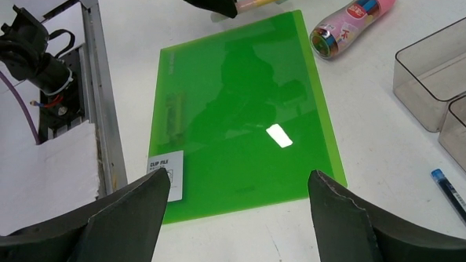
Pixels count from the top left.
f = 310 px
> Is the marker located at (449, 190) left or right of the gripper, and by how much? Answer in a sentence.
The sideways correction needed to align the end effector with the marker located at (449, 190) is 0.195 m right.
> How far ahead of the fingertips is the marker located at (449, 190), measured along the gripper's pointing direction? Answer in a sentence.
Only counting the approach direction, the marker located at (449, 190) is forward of the fingertip plane by 0.069 m.
